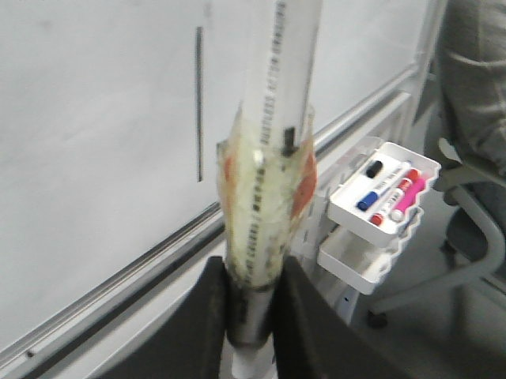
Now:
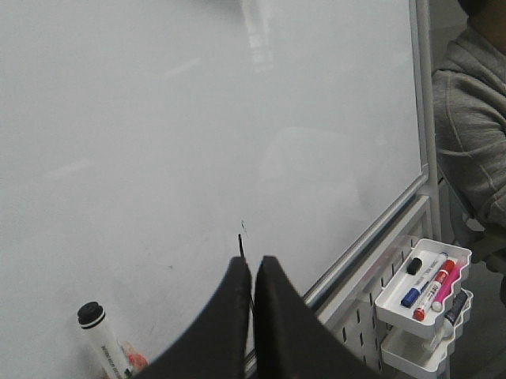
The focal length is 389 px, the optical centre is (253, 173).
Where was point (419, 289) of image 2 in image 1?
[379, 193]
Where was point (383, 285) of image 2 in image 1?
[341, 182]
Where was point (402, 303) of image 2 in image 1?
[358, 205]
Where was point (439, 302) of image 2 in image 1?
[401, 211]
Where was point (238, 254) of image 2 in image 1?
[196, 59]
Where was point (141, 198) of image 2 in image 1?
out of view
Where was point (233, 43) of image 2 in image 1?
out of view
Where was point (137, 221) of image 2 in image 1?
out of view
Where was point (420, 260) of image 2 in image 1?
[382, 165]
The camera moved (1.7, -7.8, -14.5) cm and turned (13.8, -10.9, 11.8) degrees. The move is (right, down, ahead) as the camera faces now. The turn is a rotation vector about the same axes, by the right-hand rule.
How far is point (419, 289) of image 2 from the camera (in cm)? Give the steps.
In image 1: (379, 193)
Lens distortion: small
With the camera's turn undone = (379, 193) rotated by (-13.8, 10.9, -11.8) degrees = (486, 257)
Shift in x = 486 − 419 = 67 px
Pixels from centre = 486 − 253 = 233 px
Depth = (focal length × move right − pixels from centre × move ahead) / shift = (389 × 1.7 − 233 × (-14.5)) / 67 = (661.3 − (-3378.5)) / 67 = 4039.8 / 67 = 60.3 cm
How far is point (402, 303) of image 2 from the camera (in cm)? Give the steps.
In image 1: (358, 205)
Lens distortion: small
With the camera's turn undone = (358, 205) rotated by (-13.8, 10.9, -11.8) degrees = (465, 275)
Shift in x = 465 − 402 = 63 px
Pixels from centre = 465 − 253 = 212 px
Depth = (focal length × move right − pixels from centre × move ahead) / shift = (389 × 1.7 − 212 × (-14.5)) / 63 = (661.3 − (-3074)) / 63 = 3735.3 / 63 = 59.3 cm
